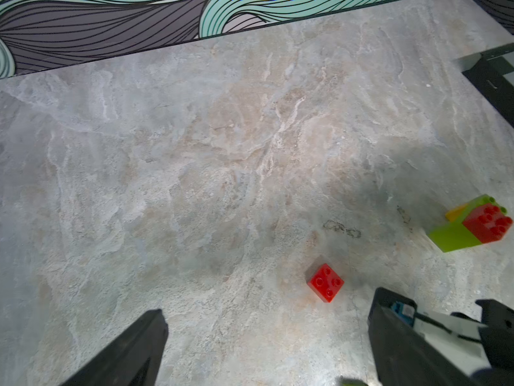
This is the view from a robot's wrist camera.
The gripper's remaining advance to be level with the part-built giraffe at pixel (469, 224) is 15.8 centimetres.
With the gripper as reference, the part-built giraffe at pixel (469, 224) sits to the right.
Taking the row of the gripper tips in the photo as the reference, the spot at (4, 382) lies below it.
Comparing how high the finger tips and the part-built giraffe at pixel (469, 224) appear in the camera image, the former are lower.
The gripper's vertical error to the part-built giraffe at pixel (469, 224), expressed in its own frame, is 5.9 centimetres down.
